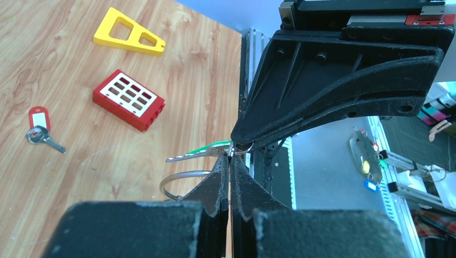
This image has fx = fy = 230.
Operator: How far and in which direction is the red tag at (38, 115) from the gripper's fingertips? Give it as x, y, z in mm using camera axes x right, y down, z forward.
Robot: (-283, -41, 189)
Operator: Report x, y, z in mm for the key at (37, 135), relative to the camera, with axes x right, y down, z forward.
Robot: (-276, 6, 325)
